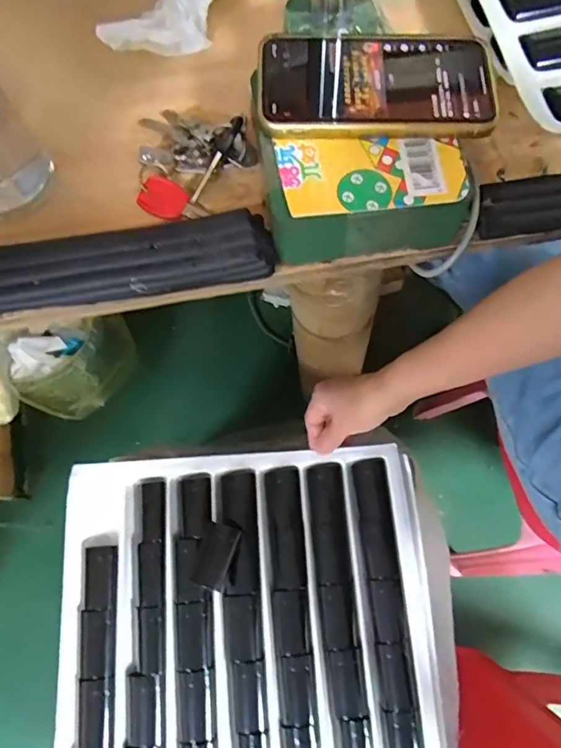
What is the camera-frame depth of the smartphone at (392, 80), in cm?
31.5
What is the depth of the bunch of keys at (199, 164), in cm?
34.7
